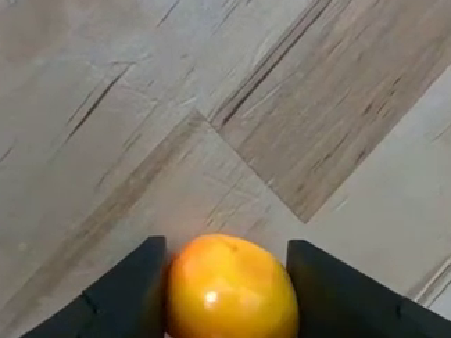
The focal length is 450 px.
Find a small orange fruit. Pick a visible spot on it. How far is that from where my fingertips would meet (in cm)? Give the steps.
Where the fingertips would meet: at (226, 263), depth ≈ 11.0 cm
Small orange fruit: at (232, 312), depth ≈ 8.6 cm
Ahead = object depth - fingertip depth = 8.6 - 11.0 = -2.4 cm
Right of the fingertips ≈ -0.1 cm
Down from the fingertips ≈ 0.5 cm
Straight-line distance = sqrt(ahead^2 + right^2 + down^2) = sqrt((-2.4)^2 + (-0.1)^2 + 0.5^2) = 2.5 cm
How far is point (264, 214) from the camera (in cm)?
11.8
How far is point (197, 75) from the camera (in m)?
0.108
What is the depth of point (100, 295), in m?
0.074
